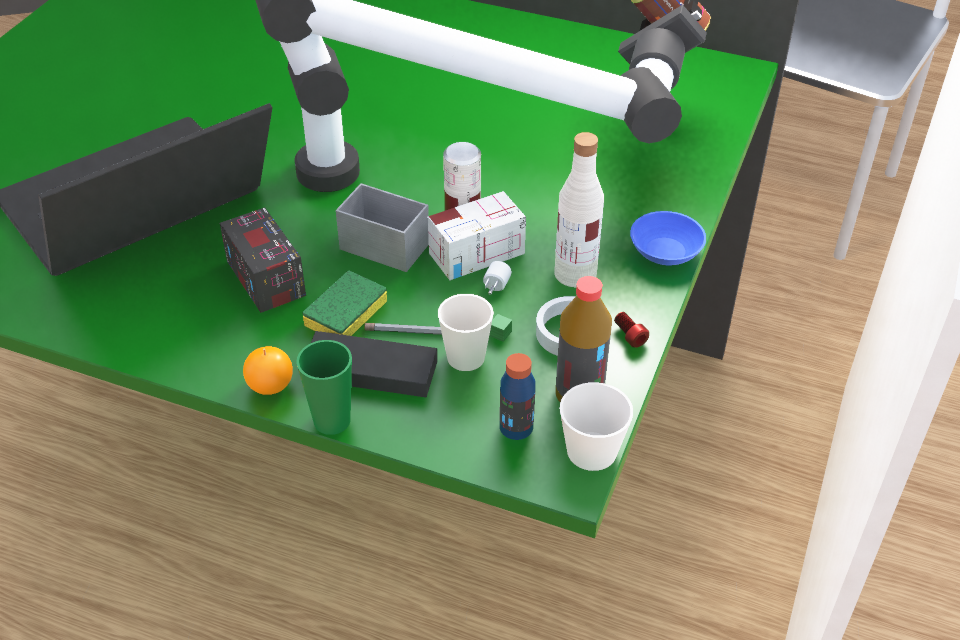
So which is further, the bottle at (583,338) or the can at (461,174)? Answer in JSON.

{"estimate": "can"}

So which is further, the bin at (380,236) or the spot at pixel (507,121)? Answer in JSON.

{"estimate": "spot at pixel (507,121)"}

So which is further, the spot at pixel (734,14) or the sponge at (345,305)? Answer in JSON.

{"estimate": "spot at pixel (734,14)"}

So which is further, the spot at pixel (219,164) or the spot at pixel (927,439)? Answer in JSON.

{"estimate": "spot at pixel (927,439)"}

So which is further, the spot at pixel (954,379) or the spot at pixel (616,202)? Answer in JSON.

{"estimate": "spot at pixel (954,379)"}

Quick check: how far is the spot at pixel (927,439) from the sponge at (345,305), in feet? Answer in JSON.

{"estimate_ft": 5}

